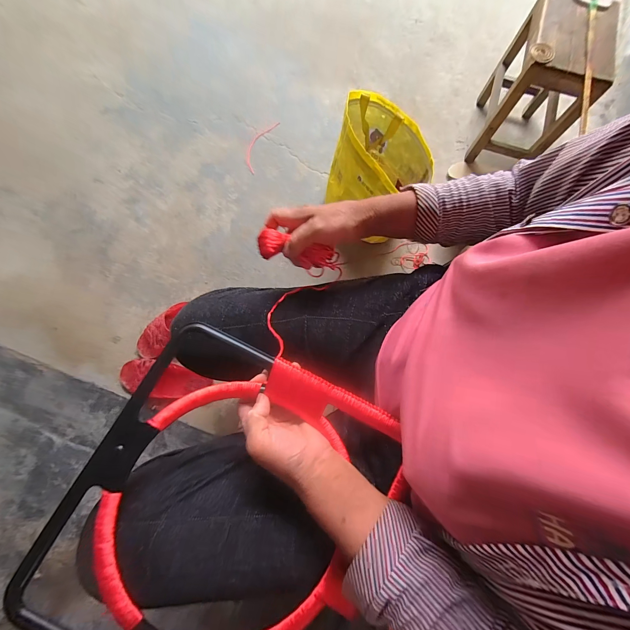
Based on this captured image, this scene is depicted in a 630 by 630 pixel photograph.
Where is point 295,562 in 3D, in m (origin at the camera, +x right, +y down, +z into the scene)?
(-0.021, 0.258, 0.291)

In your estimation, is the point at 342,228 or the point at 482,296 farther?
the point at 342,228

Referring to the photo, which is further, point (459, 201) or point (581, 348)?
point (459, 201)

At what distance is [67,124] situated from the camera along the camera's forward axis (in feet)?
2.885

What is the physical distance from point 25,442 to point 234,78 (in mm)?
1247

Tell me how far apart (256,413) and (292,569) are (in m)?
0.165

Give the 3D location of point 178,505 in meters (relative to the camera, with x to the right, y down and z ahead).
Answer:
(-0.149, 0.208, 0.306)

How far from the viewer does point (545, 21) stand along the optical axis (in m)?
0.653

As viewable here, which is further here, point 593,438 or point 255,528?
point 255,528

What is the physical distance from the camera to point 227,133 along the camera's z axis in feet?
3.001

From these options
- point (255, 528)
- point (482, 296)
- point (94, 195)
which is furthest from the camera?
point (94, 195)

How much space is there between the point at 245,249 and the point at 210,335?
52.9cm

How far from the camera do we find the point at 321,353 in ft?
1.232

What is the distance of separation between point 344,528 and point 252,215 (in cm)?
79.9

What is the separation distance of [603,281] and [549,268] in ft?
0.112

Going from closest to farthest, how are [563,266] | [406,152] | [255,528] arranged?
[563,266]
[255,528]
[406,152]

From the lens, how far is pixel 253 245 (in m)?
0.822

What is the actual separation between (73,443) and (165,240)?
0.596 metres

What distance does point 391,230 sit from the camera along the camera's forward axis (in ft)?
1.221

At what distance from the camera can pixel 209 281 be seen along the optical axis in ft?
2.647

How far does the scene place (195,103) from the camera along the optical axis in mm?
933

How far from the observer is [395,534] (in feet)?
0.872

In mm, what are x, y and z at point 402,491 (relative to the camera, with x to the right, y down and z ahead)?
(97, 194, 309)
